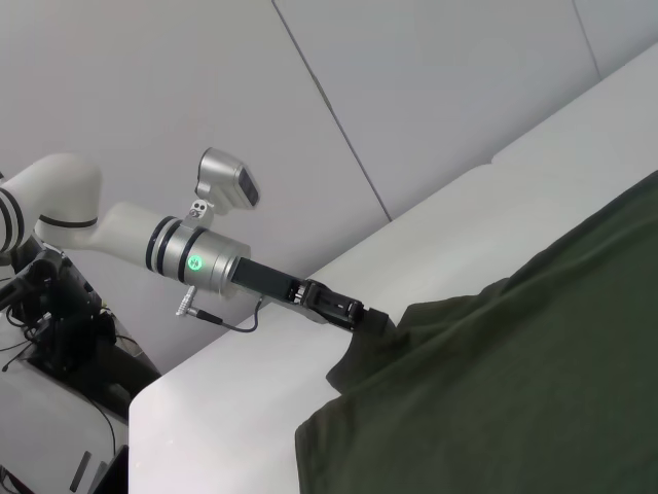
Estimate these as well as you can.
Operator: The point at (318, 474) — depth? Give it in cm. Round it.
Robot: The depth is 49 centimetres.
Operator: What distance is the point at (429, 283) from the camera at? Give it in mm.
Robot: 664 millimetres from the camera.
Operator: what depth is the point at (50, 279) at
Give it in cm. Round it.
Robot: The depth is 144 centimetres.
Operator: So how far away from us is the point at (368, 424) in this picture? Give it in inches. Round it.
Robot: It's about 20 inches away.
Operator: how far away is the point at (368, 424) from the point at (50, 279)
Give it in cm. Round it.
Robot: Just about 115 centimetres.
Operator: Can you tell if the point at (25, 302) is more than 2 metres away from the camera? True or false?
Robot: false
